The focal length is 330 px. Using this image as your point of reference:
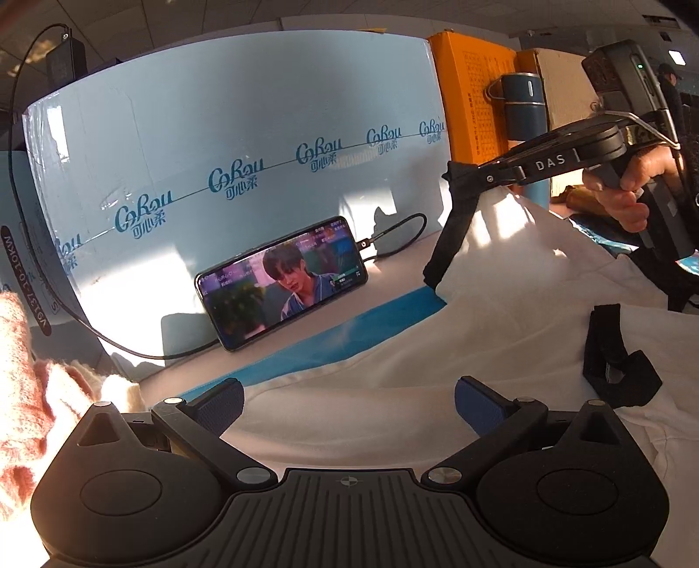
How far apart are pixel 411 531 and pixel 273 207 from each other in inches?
11.33

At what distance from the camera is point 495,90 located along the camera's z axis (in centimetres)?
37.9

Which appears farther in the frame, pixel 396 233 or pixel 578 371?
pixel 396 233

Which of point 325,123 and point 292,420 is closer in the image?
point 292,420

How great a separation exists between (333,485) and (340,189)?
311mm

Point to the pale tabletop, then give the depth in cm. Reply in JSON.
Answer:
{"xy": [393, 279], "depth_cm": 34.0}

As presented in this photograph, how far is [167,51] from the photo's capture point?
0.594 ft

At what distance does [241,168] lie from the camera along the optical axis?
0.857 feet

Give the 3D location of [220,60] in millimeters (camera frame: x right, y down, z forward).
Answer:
(-115, -213, 212)

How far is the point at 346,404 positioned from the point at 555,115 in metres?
0.550

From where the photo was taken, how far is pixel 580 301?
0.215 meters

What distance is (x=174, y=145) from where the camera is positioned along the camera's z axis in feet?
0.718

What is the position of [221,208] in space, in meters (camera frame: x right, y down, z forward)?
(-0.113, -0.081, 0.262)

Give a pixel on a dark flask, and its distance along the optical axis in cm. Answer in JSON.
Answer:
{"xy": [524, 109], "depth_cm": 35.9}

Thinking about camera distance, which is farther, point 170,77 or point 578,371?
point 170,77

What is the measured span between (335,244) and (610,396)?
273 mm

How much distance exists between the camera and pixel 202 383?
0.805 ft

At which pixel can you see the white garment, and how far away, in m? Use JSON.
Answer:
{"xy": [437, 362], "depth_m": 0.197}

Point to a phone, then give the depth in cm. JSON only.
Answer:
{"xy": [284, 282], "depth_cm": 30.0}

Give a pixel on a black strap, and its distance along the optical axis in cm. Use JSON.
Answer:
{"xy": [612, 362], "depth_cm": 15.0}

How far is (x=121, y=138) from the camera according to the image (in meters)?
0.189

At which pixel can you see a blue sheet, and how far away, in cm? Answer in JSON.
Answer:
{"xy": [385, 313], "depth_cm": 28.5}

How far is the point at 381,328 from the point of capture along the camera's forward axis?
0.266m
